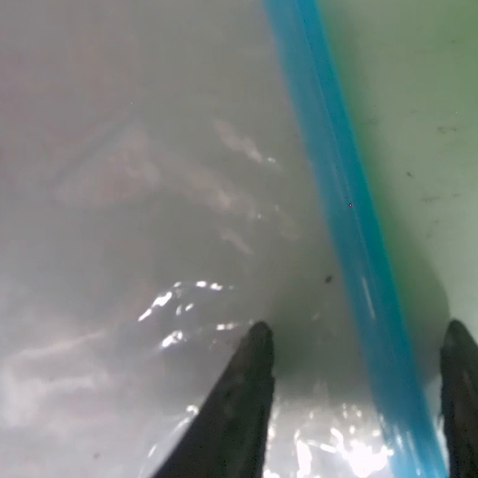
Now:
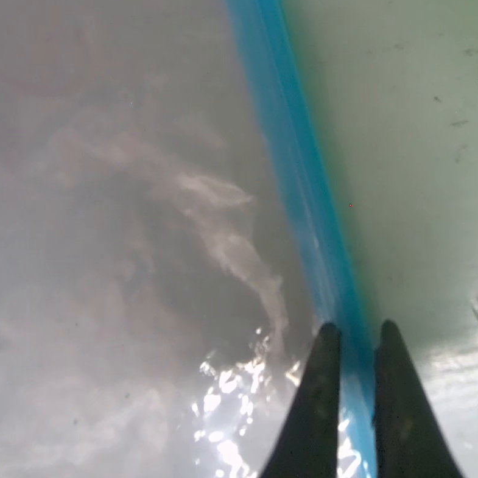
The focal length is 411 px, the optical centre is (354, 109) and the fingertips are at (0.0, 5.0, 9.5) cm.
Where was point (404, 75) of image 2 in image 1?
[377, 149]
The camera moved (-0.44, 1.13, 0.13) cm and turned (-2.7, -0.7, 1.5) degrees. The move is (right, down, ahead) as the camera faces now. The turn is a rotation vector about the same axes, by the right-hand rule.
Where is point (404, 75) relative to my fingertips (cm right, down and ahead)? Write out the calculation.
Match in image 1: (377, 149)
Lens distortion: small, but non-square pixels can throw off triangulation
Depth ≈ 9.3 cm
Right of the camera = (x - centre x) * depth / focal length = (404 - 354) * 9.3 / 411 = 1.1 cm
Down from the camera = (y - centre y) * depth / focal length = (75 - 109) * 9.3 / 411 = -0.8 cm
Offset = (right, down, depth) - fingertips = (1.1, -0.8, 9.3) - (0.0, 5.0, 9.5) = (1.1, -5.8, -0.2) cm
Between the fingers? no
